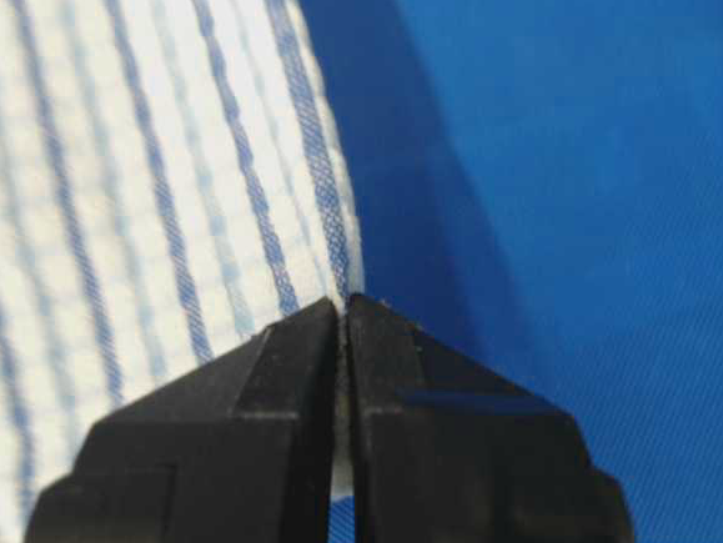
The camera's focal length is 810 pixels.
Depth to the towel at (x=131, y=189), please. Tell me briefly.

I'd estimate 0.191 m.

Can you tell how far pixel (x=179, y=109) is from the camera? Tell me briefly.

Around 0.191 m.

